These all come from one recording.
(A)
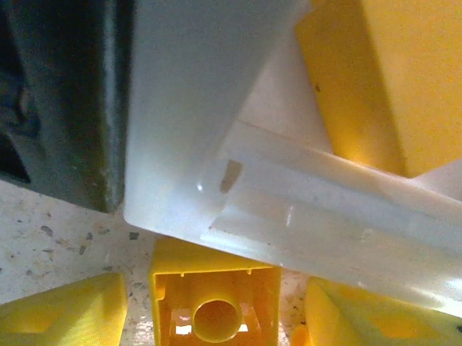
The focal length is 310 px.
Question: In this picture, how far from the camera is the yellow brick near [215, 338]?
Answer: 3.1 inches

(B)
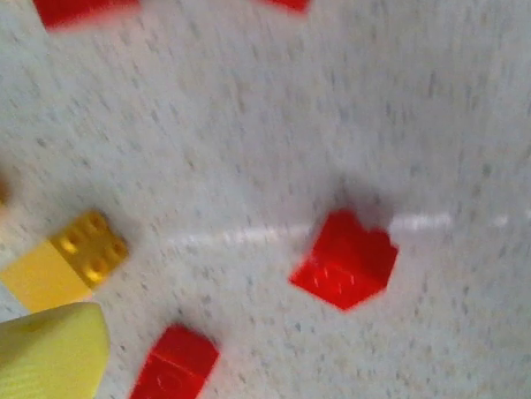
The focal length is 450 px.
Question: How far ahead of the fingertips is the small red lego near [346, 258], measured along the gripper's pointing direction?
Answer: 2.7 inches

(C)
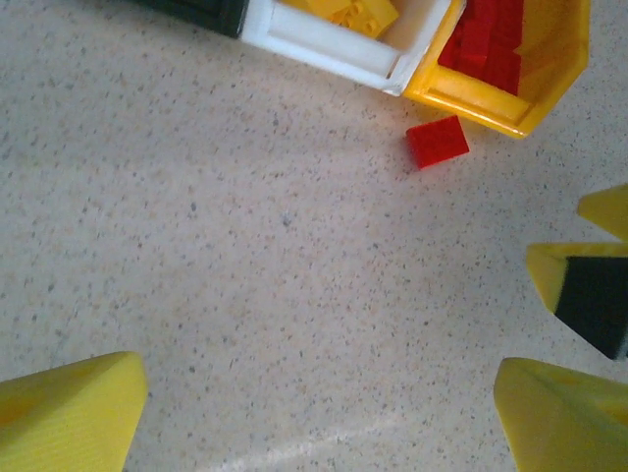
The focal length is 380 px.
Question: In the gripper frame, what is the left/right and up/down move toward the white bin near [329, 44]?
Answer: Right 0.2 inches, up 2.8 inches

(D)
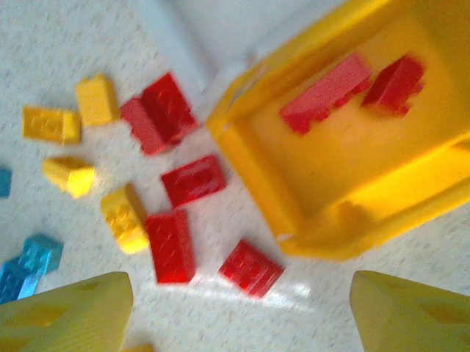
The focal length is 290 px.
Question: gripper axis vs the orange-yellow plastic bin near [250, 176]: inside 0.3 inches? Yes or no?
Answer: No

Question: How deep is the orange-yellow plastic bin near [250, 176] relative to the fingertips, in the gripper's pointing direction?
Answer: 4.6 inches

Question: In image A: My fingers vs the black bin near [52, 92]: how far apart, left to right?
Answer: Left 0.7 inches

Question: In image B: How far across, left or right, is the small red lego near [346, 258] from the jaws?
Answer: Right 0.4 inches

